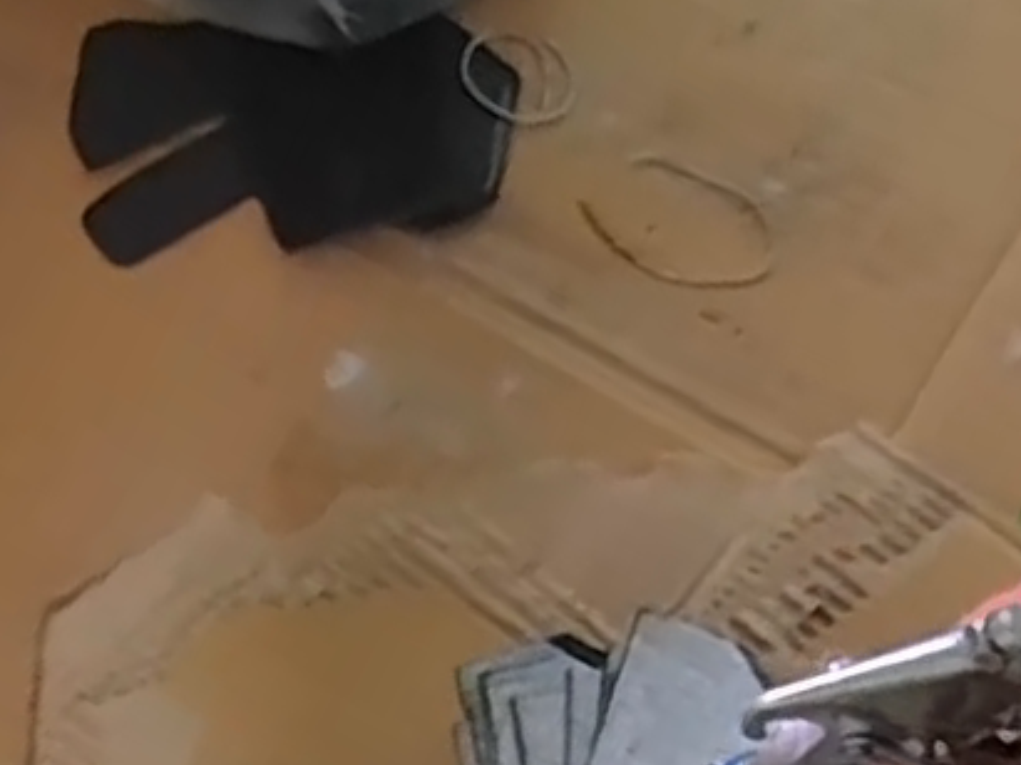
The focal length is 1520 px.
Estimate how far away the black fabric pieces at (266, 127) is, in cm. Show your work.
Edge pixels: (68, 130), (517, 127)
Physical size ≈ 19.3 cm
Size in the image = √((517 − 68)² + (130 − 127)²) = 449 px
Distance from the camera = focal length × physical size ÷ size in the image = 1520 × 19.3 ÷ 449 = 65.3 cm
